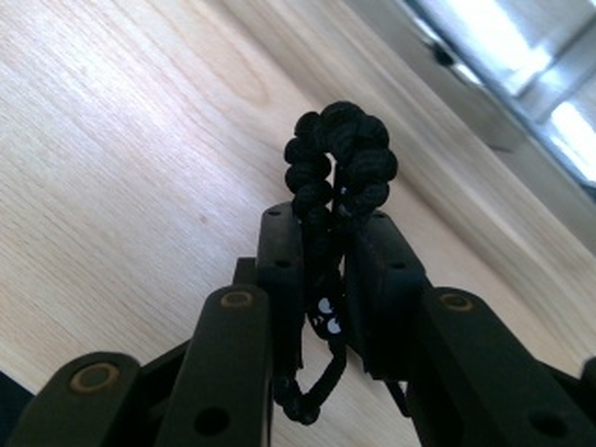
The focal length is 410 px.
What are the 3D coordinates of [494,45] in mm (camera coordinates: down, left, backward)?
(-50, -55, -114)

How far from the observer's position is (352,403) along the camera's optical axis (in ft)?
0.477

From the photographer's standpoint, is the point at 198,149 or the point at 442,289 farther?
the point at 198,149

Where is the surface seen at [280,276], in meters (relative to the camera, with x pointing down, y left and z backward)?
(0.010, 0.003, -0.075)

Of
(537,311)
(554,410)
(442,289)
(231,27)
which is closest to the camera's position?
(554,410)

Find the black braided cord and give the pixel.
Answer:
(334,177)

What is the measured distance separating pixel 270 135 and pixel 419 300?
2.72 inches

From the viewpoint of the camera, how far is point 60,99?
0.392 ft

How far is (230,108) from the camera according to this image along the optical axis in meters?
0.120

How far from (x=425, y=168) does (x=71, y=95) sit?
0.357ft

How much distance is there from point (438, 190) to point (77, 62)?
0.376ft

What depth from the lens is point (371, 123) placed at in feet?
0.276

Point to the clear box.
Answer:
[567,121]

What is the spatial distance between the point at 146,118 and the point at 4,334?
0.305 feet

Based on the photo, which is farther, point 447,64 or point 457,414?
point 447,64

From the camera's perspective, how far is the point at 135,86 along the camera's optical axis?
0.118 metres

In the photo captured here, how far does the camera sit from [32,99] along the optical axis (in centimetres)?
12.0

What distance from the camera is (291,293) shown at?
76 millimetres

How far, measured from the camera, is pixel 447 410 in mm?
62
